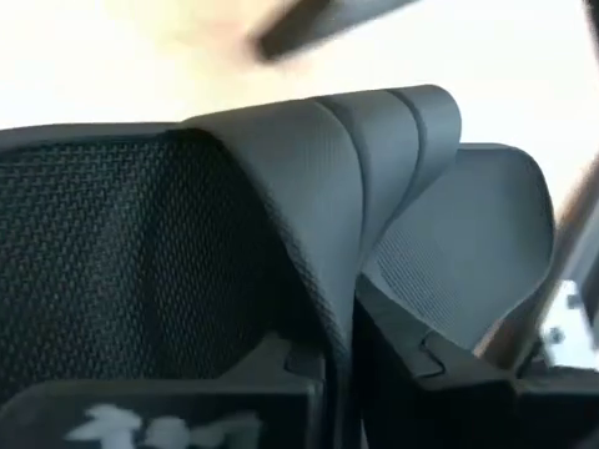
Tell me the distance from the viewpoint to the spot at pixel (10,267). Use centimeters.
8.5

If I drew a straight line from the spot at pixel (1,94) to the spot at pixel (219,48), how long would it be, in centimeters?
6.5

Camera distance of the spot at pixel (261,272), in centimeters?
9.4

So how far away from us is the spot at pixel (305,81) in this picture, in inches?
6.1

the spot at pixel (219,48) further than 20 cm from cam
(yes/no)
no

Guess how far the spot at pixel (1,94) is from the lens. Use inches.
3.8

